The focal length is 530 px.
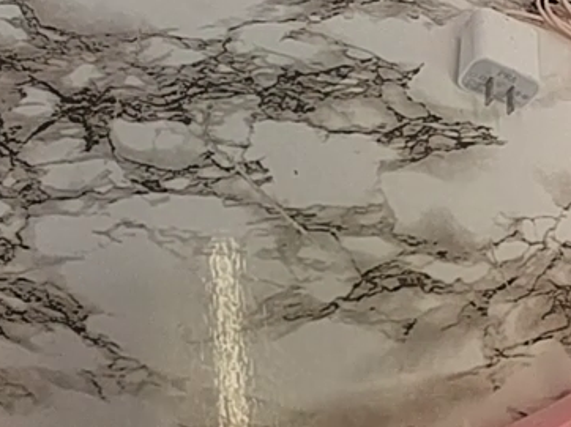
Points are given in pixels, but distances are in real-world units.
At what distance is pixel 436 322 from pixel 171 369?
10.2 cm

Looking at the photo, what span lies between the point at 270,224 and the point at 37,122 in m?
0.106

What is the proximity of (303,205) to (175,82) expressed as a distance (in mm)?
78

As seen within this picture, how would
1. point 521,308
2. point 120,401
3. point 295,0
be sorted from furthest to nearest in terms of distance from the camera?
point 295,0
point 521,308
point 120,401

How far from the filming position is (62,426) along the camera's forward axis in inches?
6.19

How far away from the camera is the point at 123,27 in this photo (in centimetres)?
23.4

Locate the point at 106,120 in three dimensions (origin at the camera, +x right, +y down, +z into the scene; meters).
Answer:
(-0.074, -0.037, 0.210)

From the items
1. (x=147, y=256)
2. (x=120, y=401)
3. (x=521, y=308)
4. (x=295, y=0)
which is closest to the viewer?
(x=120, y=401)

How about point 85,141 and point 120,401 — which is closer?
point 120,401

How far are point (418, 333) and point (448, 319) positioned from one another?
1.5 centimetres

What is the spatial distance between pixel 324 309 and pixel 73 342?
0.091m

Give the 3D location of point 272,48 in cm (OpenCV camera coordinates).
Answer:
(-0.8, -7.8, 24.5)

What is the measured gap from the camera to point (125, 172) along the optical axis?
202 millimetres

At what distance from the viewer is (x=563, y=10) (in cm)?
30.6

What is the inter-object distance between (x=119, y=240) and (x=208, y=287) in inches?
1.47

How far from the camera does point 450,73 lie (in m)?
0.264

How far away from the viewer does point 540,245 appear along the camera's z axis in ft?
0.744

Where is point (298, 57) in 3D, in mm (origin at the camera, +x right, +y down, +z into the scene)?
(5, -74, 246)

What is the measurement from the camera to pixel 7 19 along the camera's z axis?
22.3 centimetres

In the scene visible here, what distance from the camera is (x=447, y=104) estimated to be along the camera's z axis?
0.832ft

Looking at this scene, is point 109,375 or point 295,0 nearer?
point 109,375

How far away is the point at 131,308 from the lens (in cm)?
18.0

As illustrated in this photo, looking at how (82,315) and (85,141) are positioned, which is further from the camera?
(85,141)
